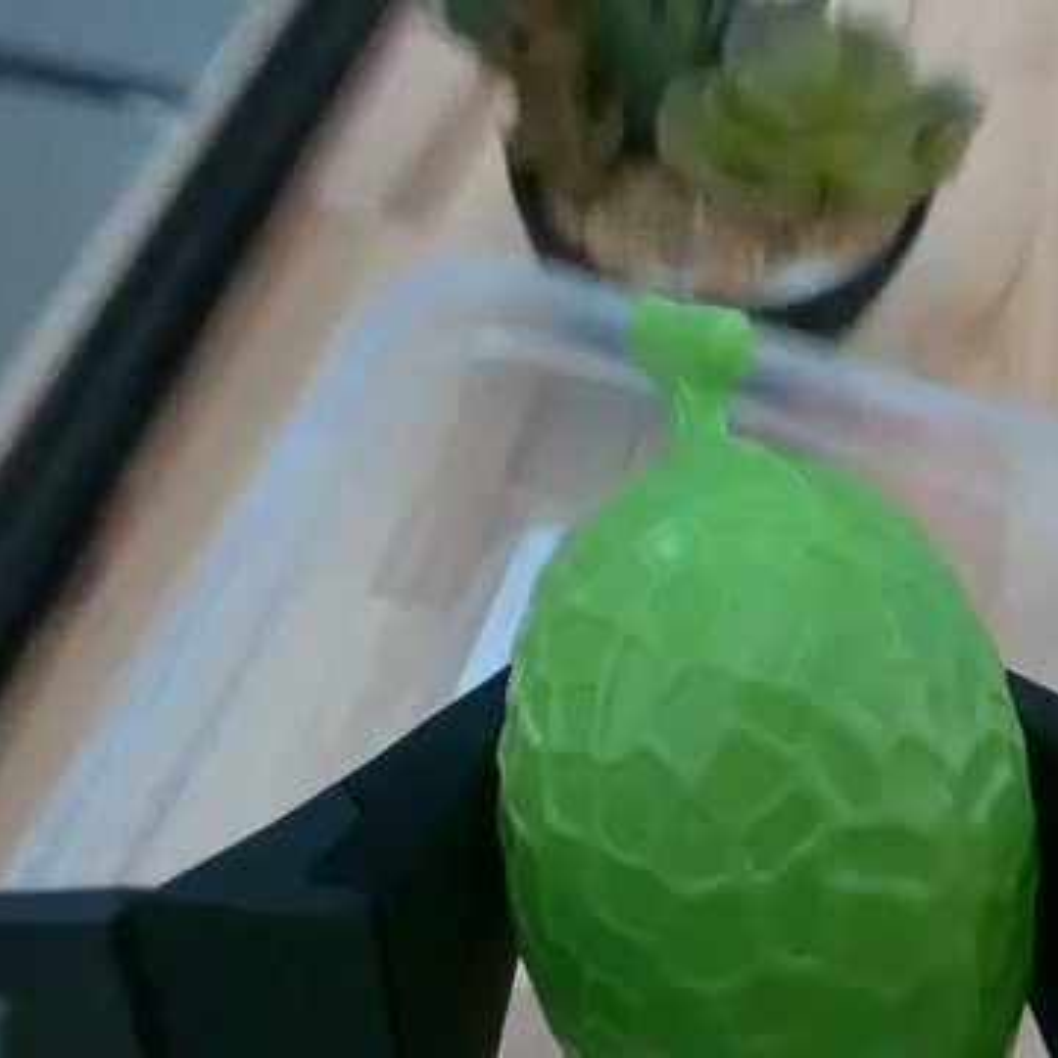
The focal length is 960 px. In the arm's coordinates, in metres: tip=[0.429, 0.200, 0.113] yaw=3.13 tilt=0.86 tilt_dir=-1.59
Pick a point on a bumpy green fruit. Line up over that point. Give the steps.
Bumpy green fruit: at (759, 753)
Where the gripper would land: (743, 705)
Error right in the picture ≈ -0.003 m
Error up in the picture ≈ -0.017 m
Picture right, in the arm's axes = (cos(yaw), sin(yaw)) = (cos(3.13), sin(3.13)) = (-1.000, 0.012)
Picture up, in the arm's axes = (-sin(yaw), cos(yaw)) = (-0.012, -1.000)
Move = error right · picture right + error up · picture up = -0.003 · (-1.000, 0.012) + (-0.017) · (-0.012, -1.000) = (0.003, 0.017) m
Target = tip + move = (0.429, 0.200) + (0.003, 0.017) = (0.432, 0.217) m
Distance to move = √(0.003² + 0.017²) = 0.017 m
Lined up to begin with (within 0.02 m)? 0.017 < 0.02, so yes
